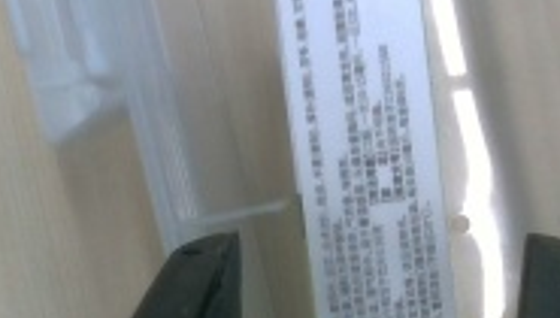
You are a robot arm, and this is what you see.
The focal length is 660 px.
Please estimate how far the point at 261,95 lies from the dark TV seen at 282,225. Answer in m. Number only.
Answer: Can't see any dark TV
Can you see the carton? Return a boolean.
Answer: True
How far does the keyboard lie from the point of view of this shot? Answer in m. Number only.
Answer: Keyboard not found
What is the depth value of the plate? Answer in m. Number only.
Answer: Not in the image
